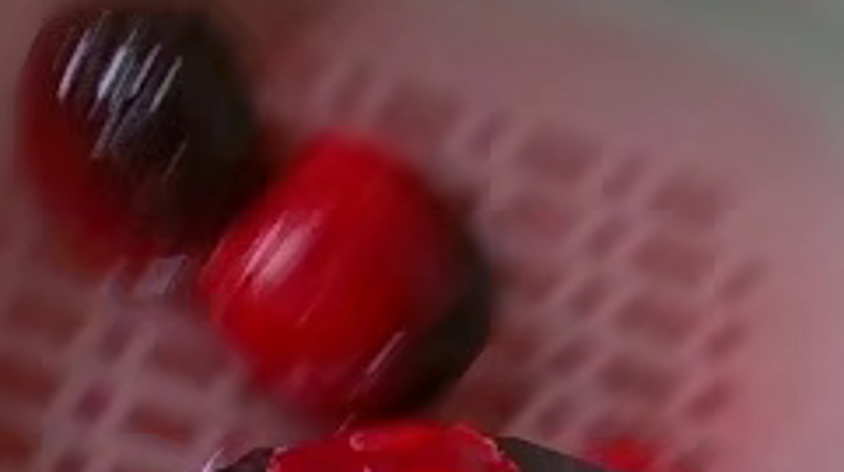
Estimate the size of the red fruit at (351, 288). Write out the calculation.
Real size ≈ 3.0 cm
Endpoints: (258, 200), (451, 383)
Size in the image = sqrt((451 - 258)^2 + (383 - 200)^2) = 266 px
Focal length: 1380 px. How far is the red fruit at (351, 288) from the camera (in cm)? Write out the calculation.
Distance from the camera = focal length * real size / size in the image = 1380 * 3.0 / 266 = 15.6 cm
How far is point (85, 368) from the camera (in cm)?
16.6
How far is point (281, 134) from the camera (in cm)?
16.6
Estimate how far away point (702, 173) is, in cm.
16.7
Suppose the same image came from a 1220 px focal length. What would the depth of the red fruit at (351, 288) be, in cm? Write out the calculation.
Distance from the camera = focal length * real size / size in the image = 1220 * 3.0 / 266 = 13.8 cm
